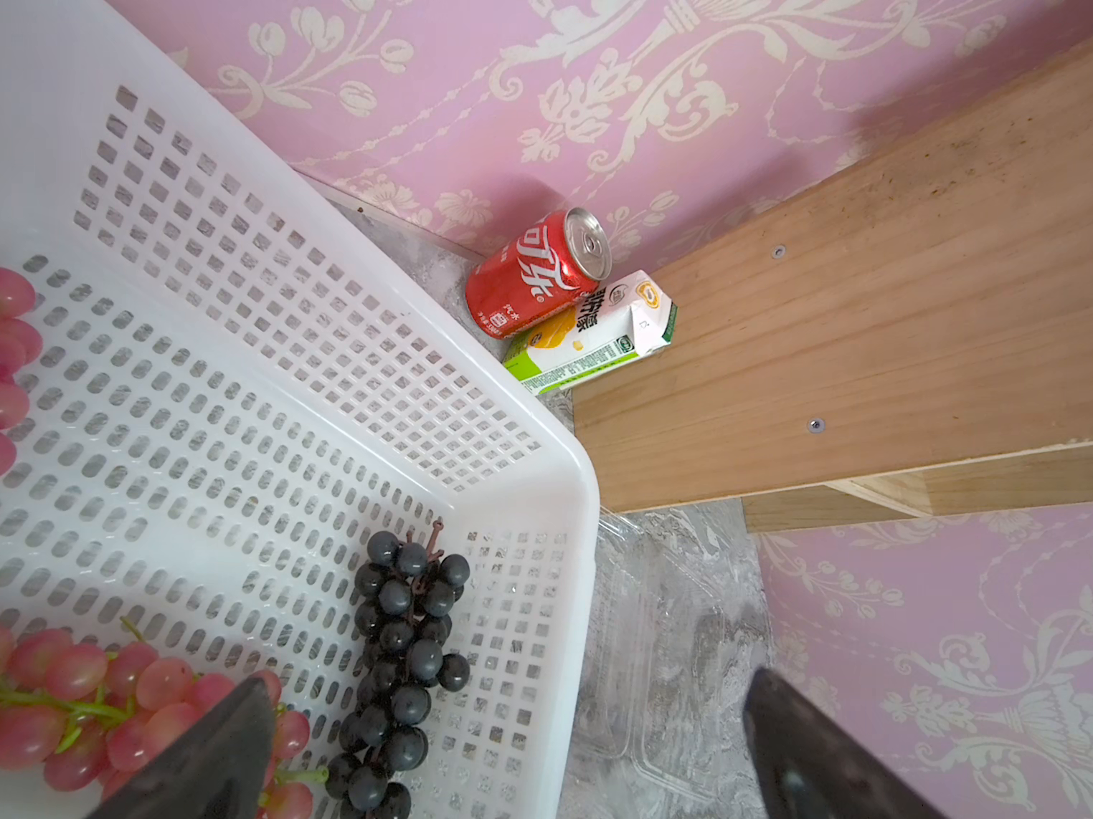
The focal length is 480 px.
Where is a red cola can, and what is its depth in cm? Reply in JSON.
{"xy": [528, 281], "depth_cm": 36.3}
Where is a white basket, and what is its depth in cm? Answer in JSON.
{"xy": [270, 407], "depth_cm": 28.2}
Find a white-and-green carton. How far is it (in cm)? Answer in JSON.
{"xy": [619, 324], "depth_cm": 35.6}
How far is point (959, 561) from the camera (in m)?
0.623
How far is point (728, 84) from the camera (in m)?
0.320
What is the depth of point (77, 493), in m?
0.214
